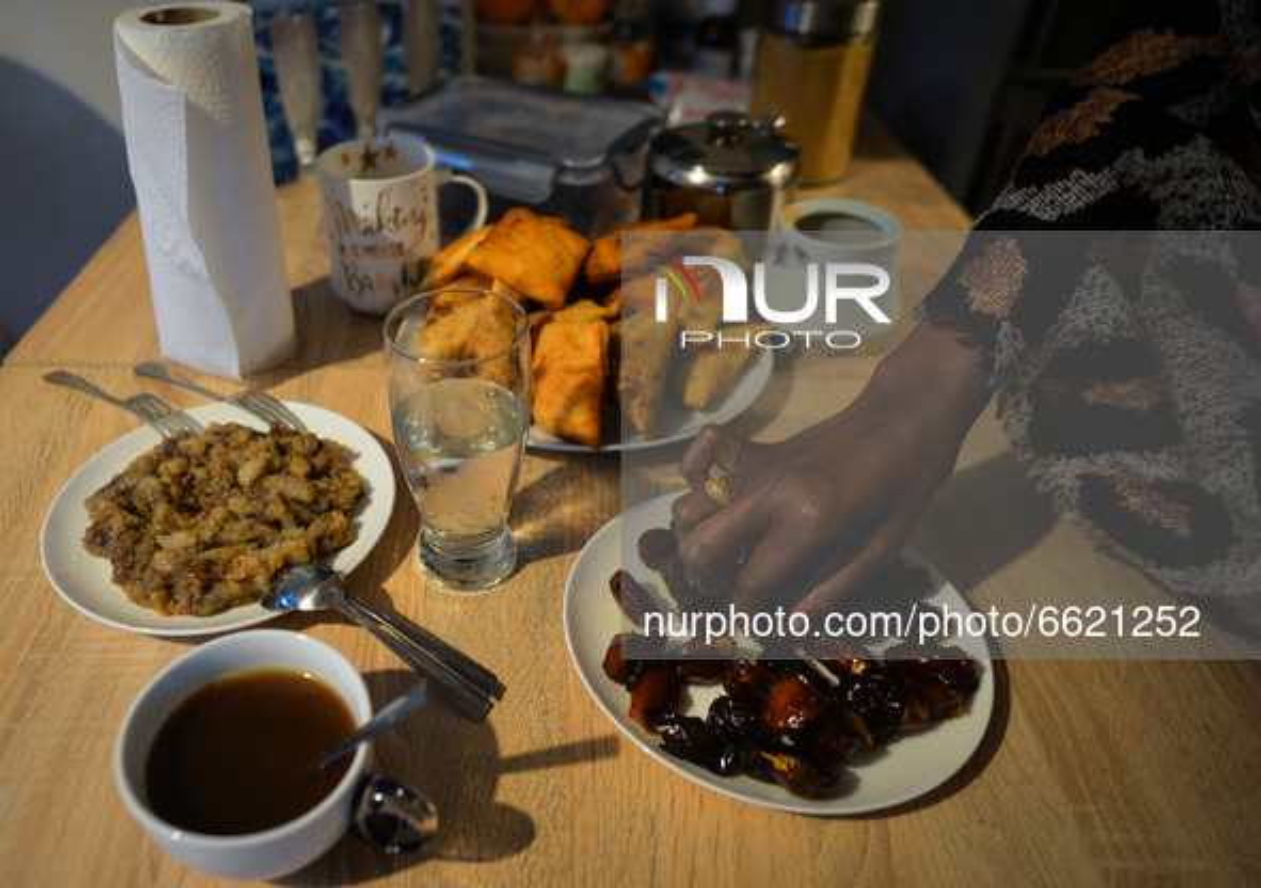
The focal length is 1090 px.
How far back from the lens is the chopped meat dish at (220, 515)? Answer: 553 mm.
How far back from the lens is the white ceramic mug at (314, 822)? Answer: 400 mm.
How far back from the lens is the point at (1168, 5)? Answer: 637 mm.
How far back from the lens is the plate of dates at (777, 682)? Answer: 495 mm.
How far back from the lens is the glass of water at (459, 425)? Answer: 540 mm.
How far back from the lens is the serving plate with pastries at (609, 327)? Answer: 687 mm.
